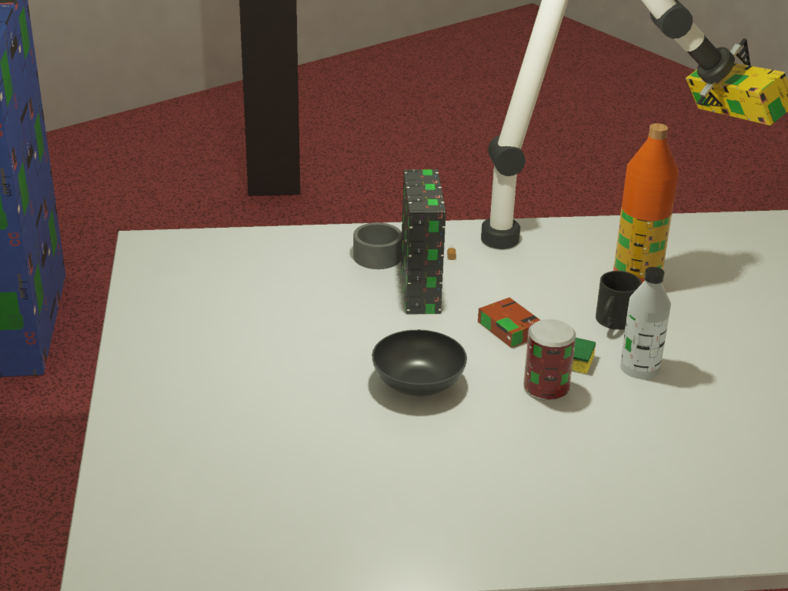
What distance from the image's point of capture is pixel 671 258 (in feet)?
7.790

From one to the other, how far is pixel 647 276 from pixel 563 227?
0.511 m

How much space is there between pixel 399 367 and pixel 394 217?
185.1cm

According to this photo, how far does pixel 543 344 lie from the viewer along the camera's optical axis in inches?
76.29

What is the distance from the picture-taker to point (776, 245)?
7.955 feet

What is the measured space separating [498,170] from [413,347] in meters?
0.421

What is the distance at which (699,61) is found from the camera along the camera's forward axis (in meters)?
2.272

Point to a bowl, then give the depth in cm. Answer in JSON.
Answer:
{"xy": [419, 362], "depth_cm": 206.2}

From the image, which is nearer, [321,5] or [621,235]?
[621,235]

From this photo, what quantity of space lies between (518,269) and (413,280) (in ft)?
0.859

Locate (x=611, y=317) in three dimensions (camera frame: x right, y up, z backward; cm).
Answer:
(37.2, -3.7, -215.8)

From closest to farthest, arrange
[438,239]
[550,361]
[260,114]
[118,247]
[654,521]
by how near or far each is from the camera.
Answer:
1. [654,521]
2. [550,361]
3. [438,239]
4. [118,247]
5. [260,114]

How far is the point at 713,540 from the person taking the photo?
5.689 ft

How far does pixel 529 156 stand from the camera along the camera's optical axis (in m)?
4.242

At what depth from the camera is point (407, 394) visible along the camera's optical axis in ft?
6.476

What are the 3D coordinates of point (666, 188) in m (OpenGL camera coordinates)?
(0.464, 0.183, -2.147)

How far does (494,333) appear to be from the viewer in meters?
2.143

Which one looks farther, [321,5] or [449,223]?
[321,5]
